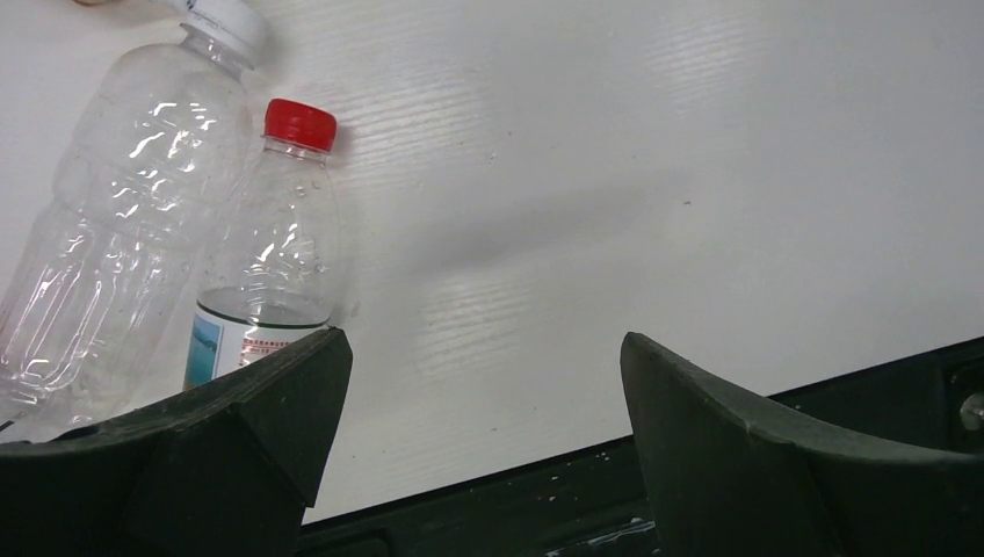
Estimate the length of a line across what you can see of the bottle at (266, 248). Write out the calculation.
True span ≈ 6.0 cm
Edges: (219, 242), (336, 258)
Apparent span = √((336 - 219)² + (258 - 242)²) = 118 px
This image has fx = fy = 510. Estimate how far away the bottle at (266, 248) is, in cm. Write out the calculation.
Distance from the camera = focal length · true span / apparent span = 510 · 6.0 / 118 = 25.9 cm
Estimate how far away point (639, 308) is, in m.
0.322
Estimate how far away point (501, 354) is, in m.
0.313
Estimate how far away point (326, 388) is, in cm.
13.1
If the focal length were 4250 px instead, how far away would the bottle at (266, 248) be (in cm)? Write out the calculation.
Distance from the camera = focal length · true span / apparent span = 4250 · 6.0 / 118 = 216.1 cm
